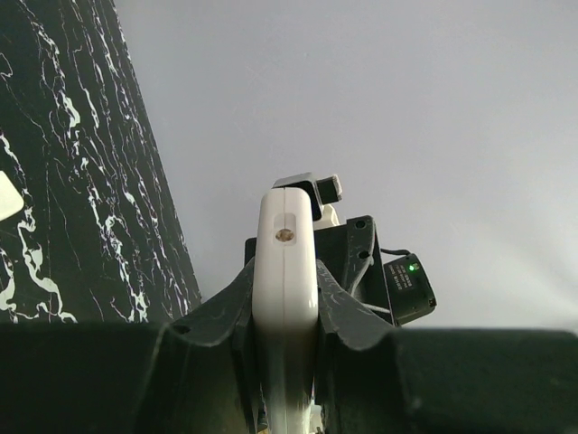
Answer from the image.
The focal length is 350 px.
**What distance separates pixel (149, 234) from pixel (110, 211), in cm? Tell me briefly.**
Taking depth into account, pixel (149, 234) and pixel (110, 211) are 10.8 cm apart.

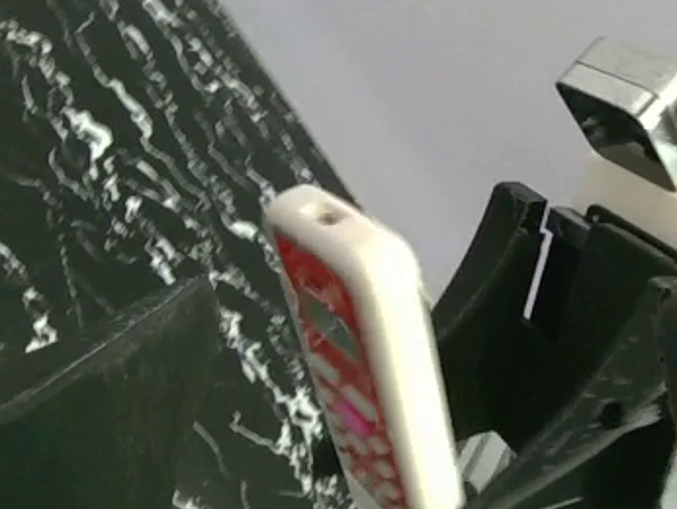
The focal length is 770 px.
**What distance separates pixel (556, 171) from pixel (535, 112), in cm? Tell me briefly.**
Taking depth into account, pixel (556, 171) and pixel (535, 112) are 6.5 cm apart.

